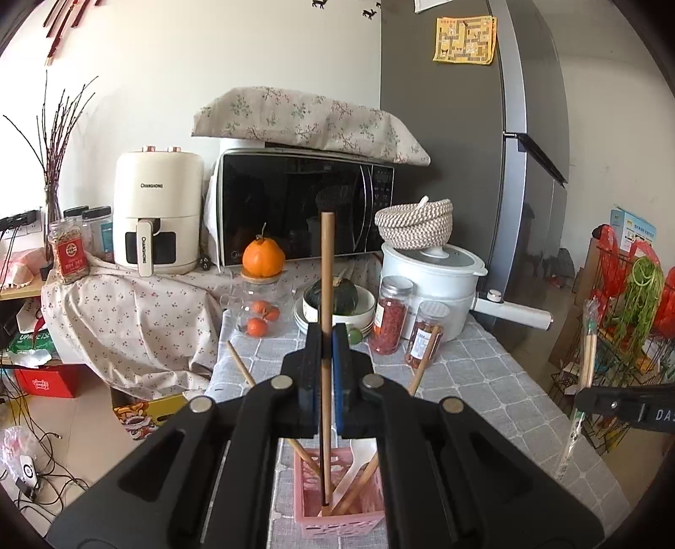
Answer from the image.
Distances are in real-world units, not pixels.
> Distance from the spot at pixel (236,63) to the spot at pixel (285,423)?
946 mm
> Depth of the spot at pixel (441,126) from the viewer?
669 mm
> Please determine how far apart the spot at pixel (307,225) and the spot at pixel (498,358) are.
530 mm
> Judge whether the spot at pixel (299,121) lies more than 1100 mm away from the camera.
no
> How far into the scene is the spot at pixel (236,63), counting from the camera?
622 mm
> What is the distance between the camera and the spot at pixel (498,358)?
441 mm
